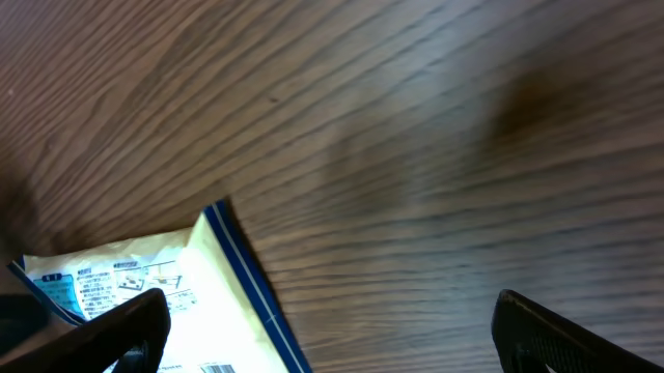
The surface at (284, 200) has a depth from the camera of 7.3 inches.
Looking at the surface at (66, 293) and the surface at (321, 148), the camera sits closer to the surface at (321, 148).
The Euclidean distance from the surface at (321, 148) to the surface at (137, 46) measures 4.9 inches.
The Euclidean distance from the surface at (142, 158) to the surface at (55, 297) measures 5.7 inches.
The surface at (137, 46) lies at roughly 7.5 inches from the camera.
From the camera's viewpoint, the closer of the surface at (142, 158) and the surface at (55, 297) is the surface at (142, 158).
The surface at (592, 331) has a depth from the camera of 5.7 inches.
